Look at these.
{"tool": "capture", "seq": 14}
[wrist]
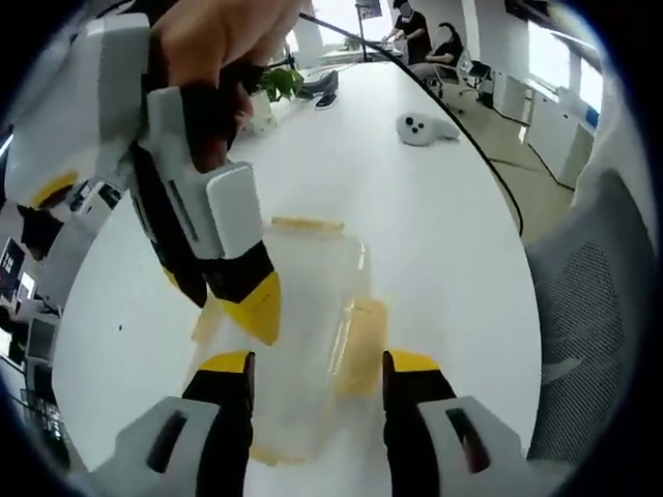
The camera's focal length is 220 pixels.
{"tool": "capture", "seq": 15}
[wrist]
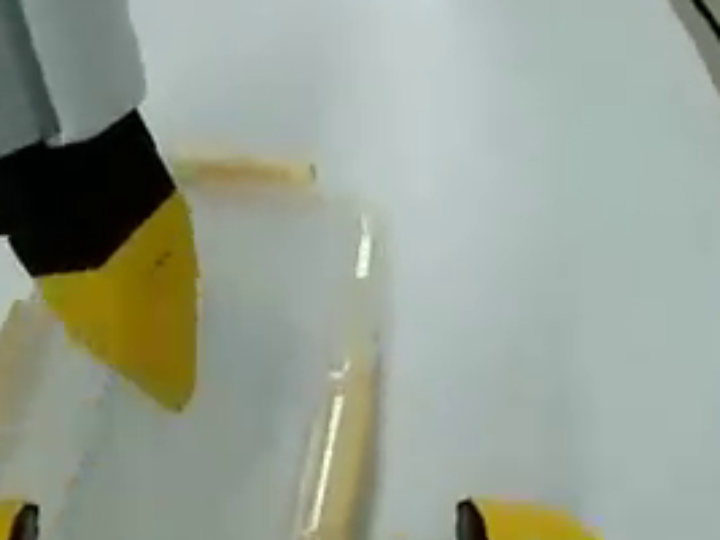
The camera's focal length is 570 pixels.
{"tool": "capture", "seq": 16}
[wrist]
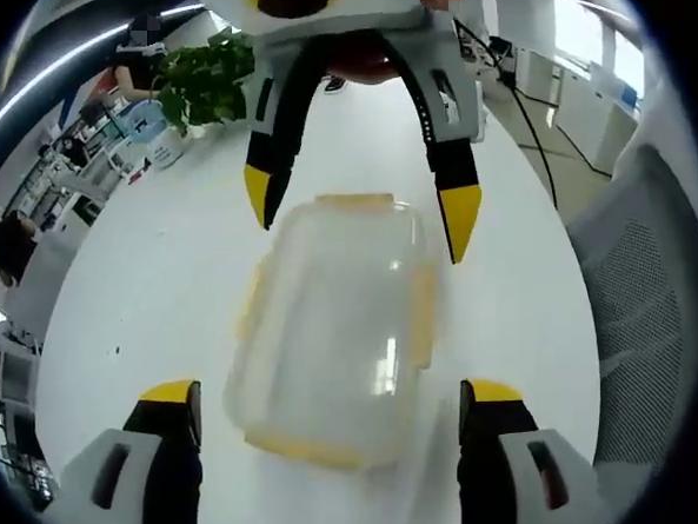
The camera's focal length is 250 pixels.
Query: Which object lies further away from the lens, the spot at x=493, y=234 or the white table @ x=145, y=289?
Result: The white table @ x=145, y=289.
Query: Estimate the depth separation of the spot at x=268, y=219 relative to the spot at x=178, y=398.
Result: 4.0 inches.
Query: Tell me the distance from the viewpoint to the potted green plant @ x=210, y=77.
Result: 13.4 inches.
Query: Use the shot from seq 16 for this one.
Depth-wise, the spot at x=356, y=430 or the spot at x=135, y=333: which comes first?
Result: The spot at x=356, y=430.
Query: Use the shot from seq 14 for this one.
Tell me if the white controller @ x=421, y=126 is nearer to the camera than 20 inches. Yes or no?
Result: Yes.
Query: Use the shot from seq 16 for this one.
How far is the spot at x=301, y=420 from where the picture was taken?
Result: 6.6 inches.
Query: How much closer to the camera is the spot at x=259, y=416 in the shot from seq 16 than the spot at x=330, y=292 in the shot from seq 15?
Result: 2.7 inches.
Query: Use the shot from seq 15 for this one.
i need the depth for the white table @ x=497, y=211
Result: 10.1 inches.
